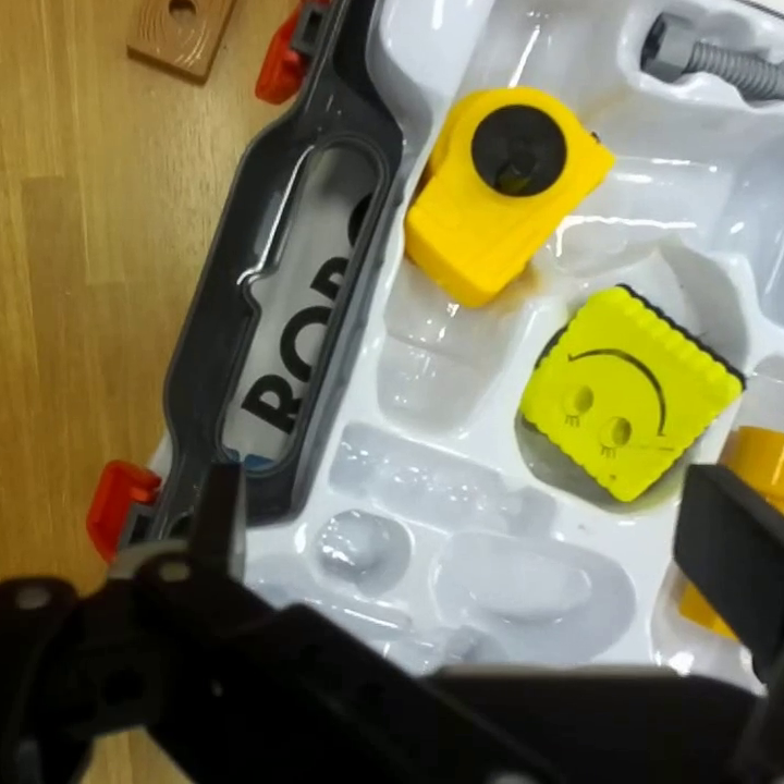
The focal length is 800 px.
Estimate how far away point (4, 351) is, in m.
0.39
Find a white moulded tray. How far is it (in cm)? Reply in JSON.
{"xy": [429, 387], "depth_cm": 25.8}
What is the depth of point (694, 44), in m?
0.26
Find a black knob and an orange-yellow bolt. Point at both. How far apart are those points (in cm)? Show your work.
Black knob: at (518, 151), depth ≈ 25.0 cm
Orange-yellow bolt: at (783, 469), depth ≈ 25.1 cm
Offset across the image ≈ 13.0 cm
Depth offset = 25.1 - 25.0 = 0.1 cm
Straight-line distance = sqrt(offset across the image^2 + depth offset^2) = sqrt(13.0^2 + 0.1^2) = 13.0 cm
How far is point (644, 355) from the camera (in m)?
0.25
